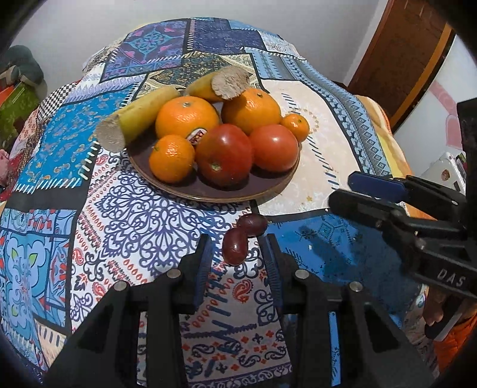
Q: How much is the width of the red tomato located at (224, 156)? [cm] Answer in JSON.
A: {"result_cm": 4.4}
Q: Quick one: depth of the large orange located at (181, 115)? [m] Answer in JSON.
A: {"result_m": 0.143}
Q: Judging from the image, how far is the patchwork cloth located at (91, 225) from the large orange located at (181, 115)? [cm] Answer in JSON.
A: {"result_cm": 12.5}
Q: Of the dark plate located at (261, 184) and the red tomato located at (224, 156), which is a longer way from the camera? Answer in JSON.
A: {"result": "dark plate"}
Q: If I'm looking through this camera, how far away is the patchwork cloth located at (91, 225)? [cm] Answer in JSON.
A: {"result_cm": 11.8}
